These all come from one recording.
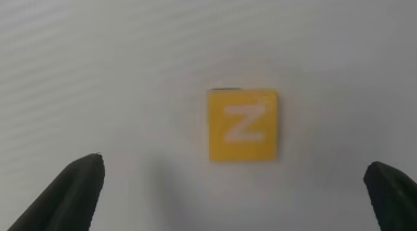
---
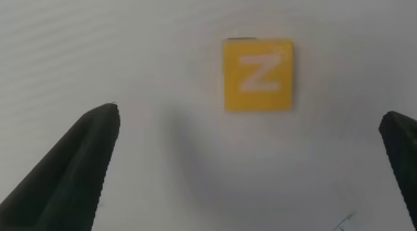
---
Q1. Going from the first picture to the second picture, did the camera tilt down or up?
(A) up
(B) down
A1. B

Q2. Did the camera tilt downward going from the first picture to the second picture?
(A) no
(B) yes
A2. B

